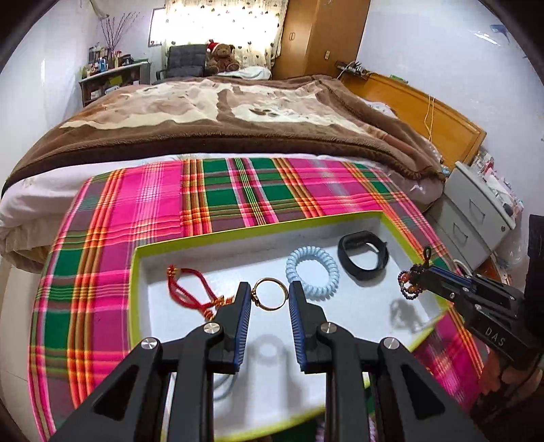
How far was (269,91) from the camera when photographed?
1.11 m

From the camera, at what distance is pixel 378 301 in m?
0.19

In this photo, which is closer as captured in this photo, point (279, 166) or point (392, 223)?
point (392, 223)

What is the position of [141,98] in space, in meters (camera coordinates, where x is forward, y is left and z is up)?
(0.752, 0.645, 0.691)

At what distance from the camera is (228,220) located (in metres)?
0.23

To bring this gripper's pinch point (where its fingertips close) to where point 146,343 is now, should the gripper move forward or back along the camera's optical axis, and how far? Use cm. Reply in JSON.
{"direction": "back", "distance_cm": 7.0}

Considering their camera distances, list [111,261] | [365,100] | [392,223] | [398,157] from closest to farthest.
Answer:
[111,261], [392,223], [398,157], [365,100]

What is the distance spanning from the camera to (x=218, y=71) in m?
1.69

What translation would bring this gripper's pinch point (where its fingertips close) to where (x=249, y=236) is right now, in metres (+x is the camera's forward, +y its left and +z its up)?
(0.056, 0.017, 0.033)

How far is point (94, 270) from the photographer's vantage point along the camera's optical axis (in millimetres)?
153

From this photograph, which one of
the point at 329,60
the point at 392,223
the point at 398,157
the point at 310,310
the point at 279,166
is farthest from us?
the point at 329,60

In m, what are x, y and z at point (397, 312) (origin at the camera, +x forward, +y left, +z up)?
(0.179, -0.136, -0.083)

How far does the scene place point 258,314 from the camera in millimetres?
162

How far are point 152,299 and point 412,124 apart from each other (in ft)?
5.27

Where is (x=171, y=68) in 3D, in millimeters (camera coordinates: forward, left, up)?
(1519, 1033, 1762)

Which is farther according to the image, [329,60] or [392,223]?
[329,60]

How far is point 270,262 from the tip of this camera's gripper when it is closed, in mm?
67

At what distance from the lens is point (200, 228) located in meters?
0.21

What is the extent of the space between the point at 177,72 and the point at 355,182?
230.2 centimetres

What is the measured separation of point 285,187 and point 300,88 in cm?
148.0

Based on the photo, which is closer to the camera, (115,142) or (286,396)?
(286,396)

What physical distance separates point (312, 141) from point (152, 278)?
0.46m

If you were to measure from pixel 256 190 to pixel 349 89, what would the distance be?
190.7cm

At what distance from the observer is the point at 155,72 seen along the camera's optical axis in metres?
1.47

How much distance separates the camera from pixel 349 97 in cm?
109.3

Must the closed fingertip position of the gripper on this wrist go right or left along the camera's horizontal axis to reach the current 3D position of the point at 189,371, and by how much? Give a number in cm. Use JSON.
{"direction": "left", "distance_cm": 2.4}

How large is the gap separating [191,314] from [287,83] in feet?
6.13
